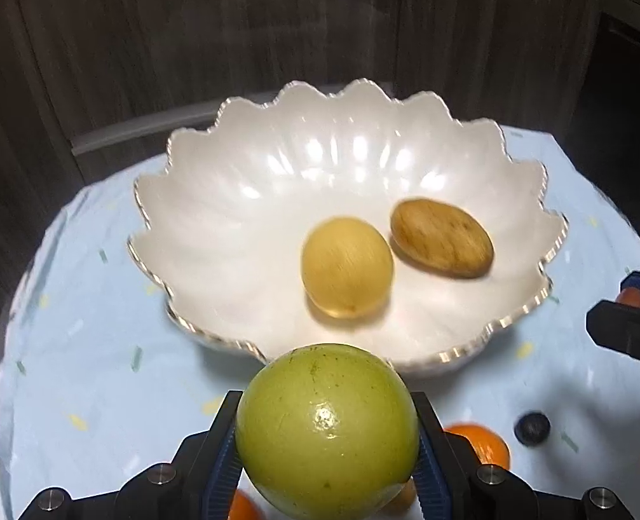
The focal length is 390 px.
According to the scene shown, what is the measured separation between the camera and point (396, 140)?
1.108ft

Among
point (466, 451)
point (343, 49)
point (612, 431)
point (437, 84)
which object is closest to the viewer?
point (466, 451)

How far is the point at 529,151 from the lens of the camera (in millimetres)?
372

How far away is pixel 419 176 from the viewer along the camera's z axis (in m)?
0.328

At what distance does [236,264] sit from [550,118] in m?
0.783

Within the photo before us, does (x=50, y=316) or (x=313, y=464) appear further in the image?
(x=50, y=316)

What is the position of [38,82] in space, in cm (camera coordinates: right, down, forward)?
(-46.3, -31.1, 47.6)

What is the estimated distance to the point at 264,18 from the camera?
20.18 inches

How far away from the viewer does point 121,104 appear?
559mm

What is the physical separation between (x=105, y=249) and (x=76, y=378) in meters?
0.120

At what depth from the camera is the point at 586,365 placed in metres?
0.212

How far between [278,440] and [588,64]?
0.845 metres

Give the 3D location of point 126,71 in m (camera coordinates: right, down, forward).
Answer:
(-0.307, -0.310, 0.519)

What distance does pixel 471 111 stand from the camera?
2.266ft

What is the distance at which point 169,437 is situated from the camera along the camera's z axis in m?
0.192

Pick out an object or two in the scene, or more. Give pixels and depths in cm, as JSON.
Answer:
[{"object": "dark blue berry", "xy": [532, 428], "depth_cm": 18.1}, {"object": "green apple", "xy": [327, 431], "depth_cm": 7.7}, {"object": "round yellow fruit", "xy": [347, 265], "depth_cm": 20.8}, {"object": "brown oval fruit", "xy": [442, 236], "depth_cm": 24.4}, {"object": "white scalloped bowl", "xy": [457, 168], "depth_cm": 30.9}]

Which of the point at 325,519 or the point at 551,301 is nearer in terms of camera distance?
the point at 325,519

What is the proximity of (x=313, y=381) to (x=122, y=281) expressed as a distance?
0.238m
